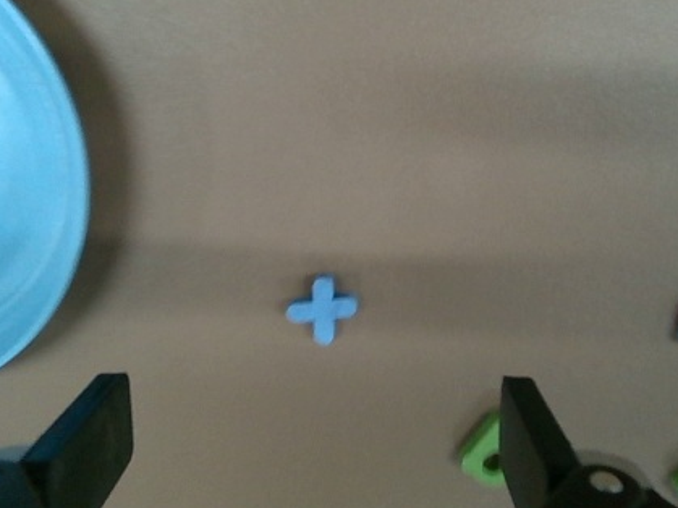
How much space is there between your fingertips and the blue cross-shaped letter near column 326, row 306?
roughly 0.107 m
